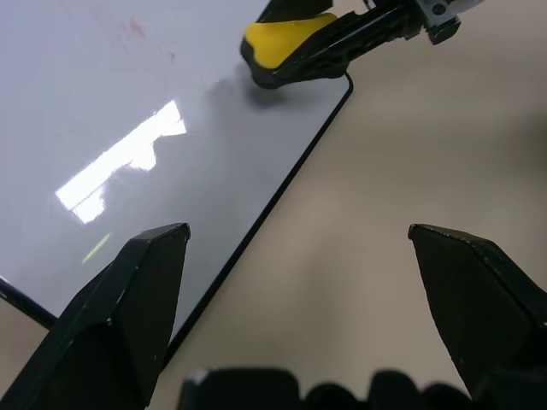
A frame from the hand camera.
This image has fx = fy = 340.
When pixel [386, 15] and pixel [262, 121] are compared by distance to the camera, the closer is pixel [386, 15].
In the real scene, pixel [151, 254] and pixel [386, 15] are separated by 17.1 centimetres, point to point.
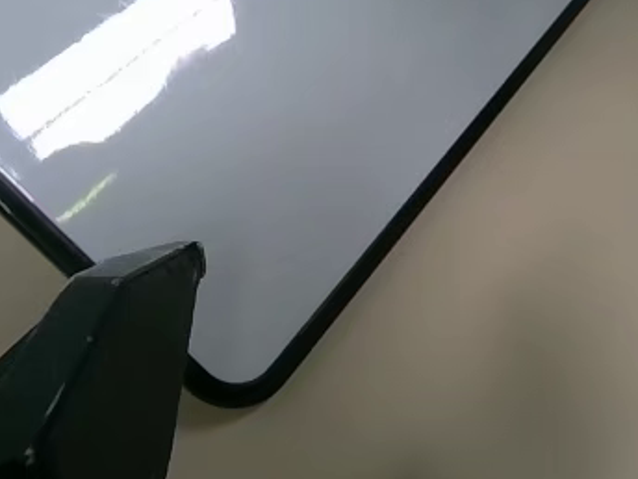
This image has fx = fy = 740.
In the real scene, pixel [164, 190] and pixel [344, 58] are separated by 5.2 centimetres, point to point.
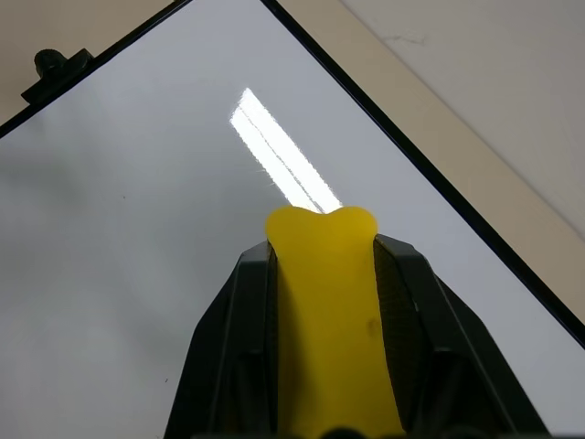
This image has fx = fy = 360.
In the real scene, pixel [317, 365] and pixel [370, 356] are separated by 1.3 centimetres, point to point.
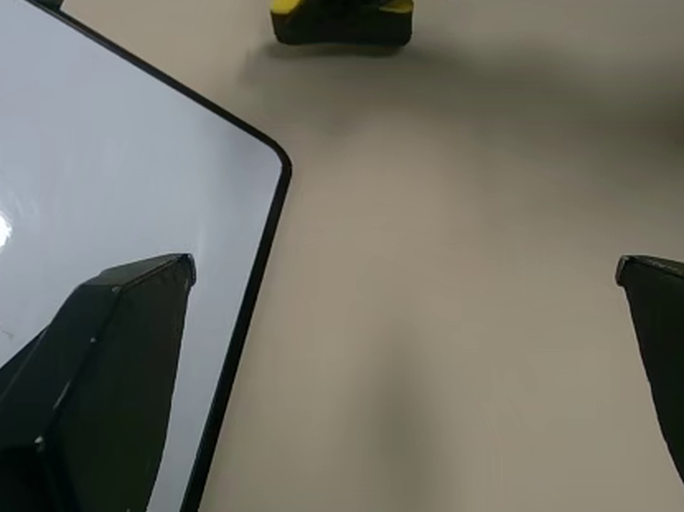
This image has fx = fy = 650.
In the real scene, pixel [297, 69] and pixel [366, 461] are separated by 20.3 centimetres, point to point.
